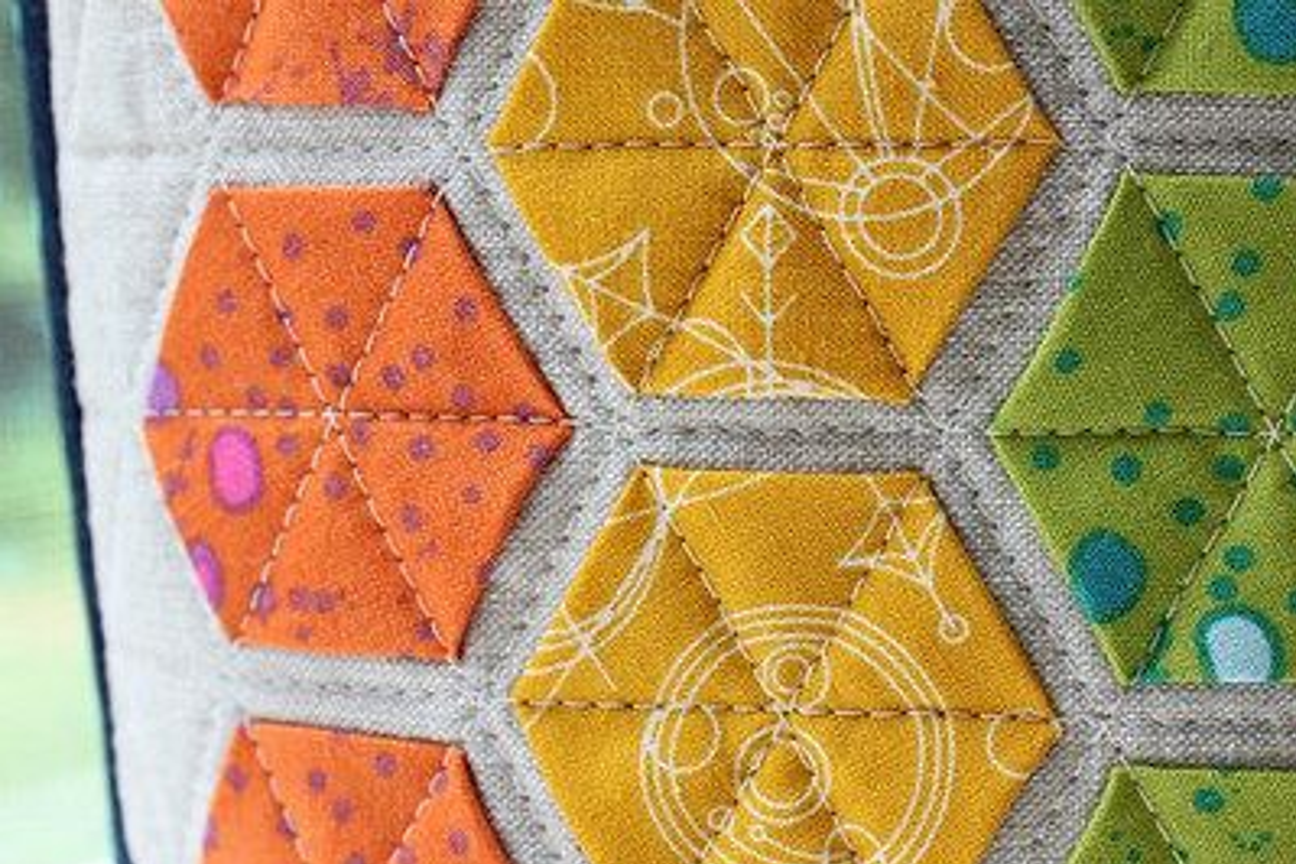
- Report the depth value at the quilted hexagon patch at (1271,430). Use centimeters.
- 23.8 cm
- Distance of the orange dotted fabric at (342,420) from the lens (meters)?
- 0.254 m
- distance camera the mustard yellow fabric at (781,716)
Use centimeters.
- 24.8 cm
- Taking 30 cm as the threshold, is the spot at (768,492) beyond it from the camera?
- nope
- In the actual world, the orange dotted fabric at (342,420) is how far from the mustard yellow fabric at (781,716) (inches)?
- 2.0 in
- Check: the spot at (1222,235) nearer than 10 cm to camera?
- nope
